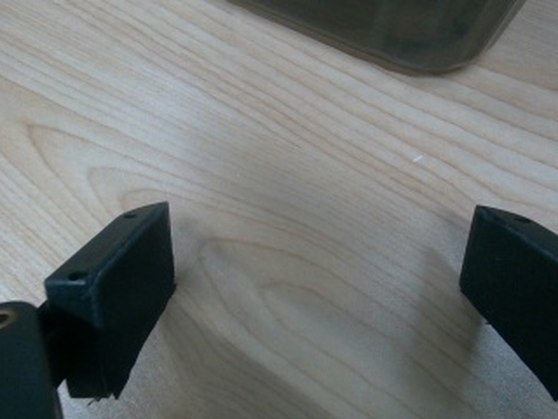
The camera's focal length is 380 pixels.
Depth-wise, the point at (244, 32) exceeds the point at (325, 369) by 2.3 inches.
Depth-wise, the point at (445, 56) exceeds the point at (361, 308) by 1.4 inches.
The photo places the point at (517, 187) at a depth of 4.5 inches.
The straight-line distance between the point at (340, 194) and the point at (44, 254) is 3.4 inches.
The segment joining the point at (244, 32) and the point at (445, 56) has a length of 3.0 inches.
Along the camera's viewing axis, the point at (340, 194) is 4.5 inches out.
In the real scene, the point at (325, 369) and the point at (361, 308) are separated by 0.7 inches, point to point.
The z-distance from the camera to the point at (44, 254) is 4.2 inches.
